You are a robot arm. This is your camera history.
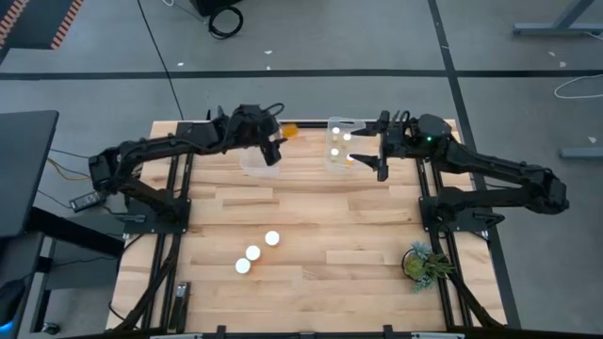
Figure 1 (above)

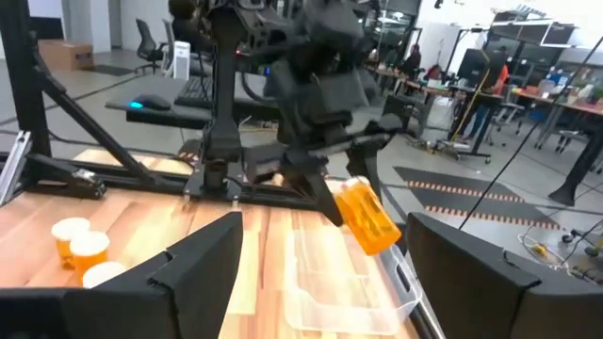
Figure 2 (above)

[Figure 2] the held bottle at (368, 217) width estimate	0.04 m
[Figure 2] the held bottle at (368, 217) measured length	0.07 m
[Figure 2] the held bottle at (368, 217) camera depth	0.29 m
